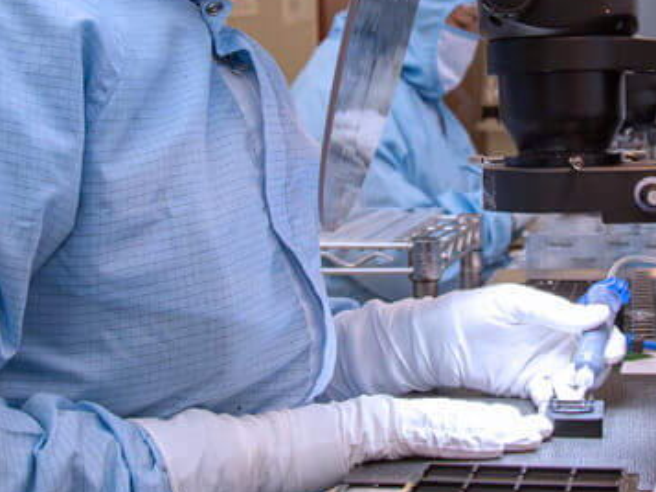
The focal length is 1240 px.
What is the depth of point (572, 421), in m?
1.11
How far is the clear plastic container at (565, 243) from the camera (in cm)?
209.2
